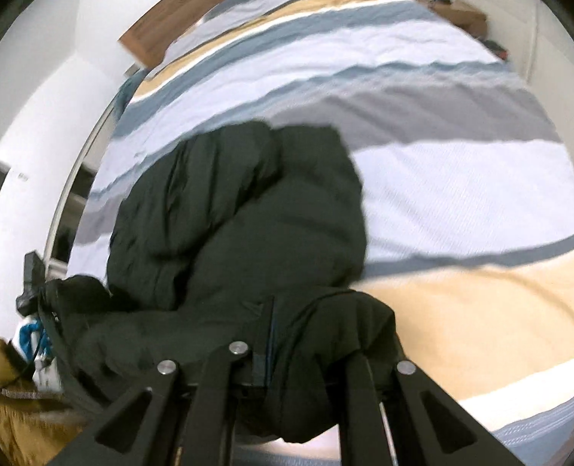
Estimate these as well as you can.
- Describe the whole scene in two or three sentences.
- A dark piece of cloth, which looks like a garment, is spread out on a bed with a striped cover. Black gripper parts reach in from the bottom of the view, and part of the cloth is bunched up near them. Pale walls or surfaces can be seen around the edges.
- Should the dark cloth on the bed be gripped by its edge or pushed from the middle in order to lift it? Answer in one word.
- Edge
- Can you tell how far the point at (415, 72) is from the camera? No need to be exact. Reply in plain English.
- Along the camera's viewing axis, the point at (415, 72) is 327 mm out.
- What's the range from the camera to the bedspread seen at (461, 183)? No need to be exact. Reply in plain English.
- From where the picture was taken, the bedspread seen at (461, 183) is about 240 mm away.
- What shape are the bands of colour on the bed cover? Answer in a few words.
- Long, wide stripes
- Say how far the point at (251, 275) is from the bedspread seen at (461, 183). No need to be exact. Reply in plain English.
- The estimated distance from the bedspread seen at (461, 183) to the point at (251, 275) is 289 mm.
